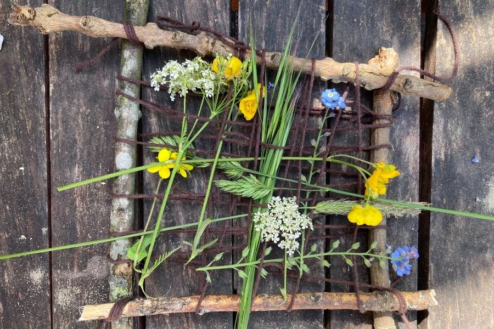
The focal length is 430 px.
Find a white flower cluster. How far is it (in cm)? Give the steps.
Position in the image: (185, 77)
Opposite edges: (151, 78), (215, 77)
Apparent size = sqrt((215 - 151)**2 + (78 - 77)**2) = 64 px
True size ~ 5.1 cm
Distance = focal length * true size / apparent size = 430 * 5.1 / 64 = 34.3 cm
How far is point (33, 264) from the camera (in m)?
0.380
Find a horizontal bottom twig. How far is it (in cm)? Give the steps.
Position in the image: (265, 304)
Opposite edges: (82, 309), (433, 298)
Apparent size = sqrt((433 - 82)**2 + (309 - 298)**2) = 351 px
True size ~ 29.5 cm
Distance = focal length * true size / apparent size = 430 * 29.5 / 351 = 36.1 cm
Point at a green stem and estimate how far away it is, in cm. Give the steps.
Position in the image: (164, 163)
Opposite edges: (59, 187), (322, 158)
Apparent size = sqrt((322 - 59)**2 + (187 - 158)**2) = 265 px
True size ~ 19.7 cm
Distance = focal length * true size / apparent size = 430 * 19.7 / 265 = 32.0 cm
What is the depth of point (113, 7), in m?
0.375
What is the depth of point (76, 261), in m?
0.378
